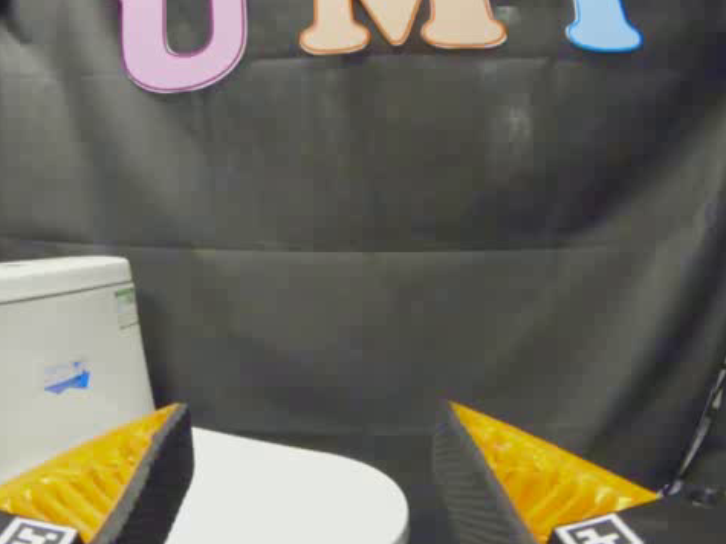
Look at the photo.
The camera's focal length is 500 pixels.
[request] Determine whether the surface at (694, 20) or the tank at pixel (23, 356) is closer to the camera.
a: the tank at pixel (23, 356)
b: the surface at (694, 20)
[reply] a: the tank at pixel (23, 356)
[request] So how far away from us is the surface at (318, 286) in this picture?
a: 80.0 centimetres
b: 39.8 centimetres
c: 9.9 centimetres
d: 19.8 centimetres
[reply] a: 80.0 centimetres
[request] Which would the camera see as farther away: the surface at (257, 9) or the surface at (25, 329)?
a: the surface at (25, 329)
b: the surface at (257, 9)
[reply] b: the surface at (257, 9)
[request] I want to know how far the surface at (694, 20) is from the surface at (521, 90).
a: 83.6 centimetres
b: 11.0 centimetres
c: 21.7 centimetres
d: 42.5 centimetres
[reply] d: 42.5 centimetres
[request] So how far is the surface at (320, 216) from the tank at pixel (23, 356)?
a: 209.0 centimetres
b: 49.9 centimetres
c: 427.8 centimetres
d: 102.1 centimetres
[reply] b: 49.9 centimetres
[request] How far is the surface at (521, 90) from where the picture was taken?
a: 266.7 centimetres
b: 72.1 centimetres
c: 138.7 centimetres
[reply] b: 72.1 centimetres
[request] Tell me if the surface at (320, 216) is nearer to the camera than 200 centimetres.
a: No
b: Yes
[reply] b: Yes
